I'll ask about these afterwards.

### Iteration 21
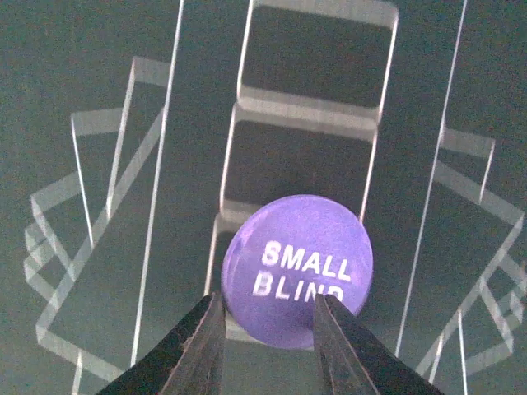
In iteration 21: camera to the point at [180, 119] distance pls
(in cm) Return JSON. {"value_cm": 9.9}

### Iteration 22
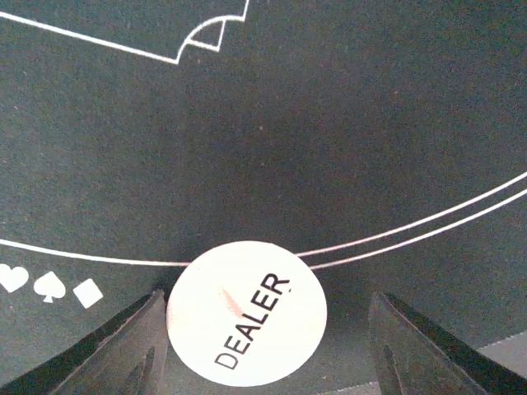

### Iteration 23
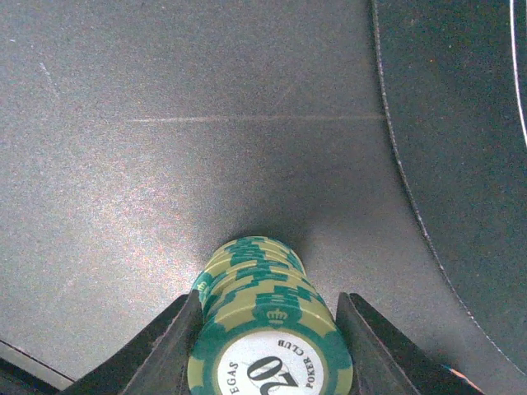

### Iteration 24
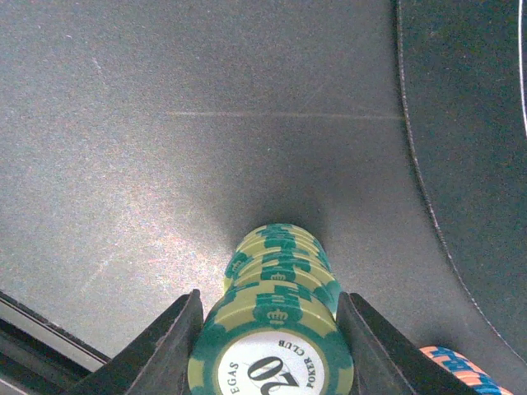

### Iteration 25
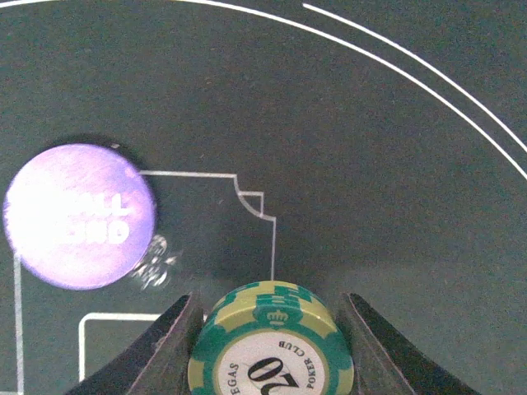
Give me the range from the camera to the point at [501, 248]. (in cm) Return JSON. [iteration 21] {"value_cm": 10.4}
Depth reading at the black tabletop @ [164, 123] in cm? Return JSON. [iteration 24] {"value_cm": 12.7}
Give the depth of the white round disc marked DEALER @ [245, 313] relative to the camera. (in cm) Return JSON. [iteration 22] {"value_cm": 9.6}
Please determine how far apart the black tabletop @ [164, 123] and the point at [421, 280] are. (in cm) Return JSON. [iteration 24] {"value_cm": 13.0}
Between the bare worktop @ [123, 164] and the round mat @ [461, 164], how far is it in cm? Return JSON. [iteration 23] {"value_cm": 12.5}
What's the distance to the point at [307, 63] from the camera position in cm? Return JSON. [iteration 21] {"value_cm": 9.8}
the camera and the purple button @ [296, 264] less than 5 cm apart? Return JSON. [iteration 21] {"value": false}
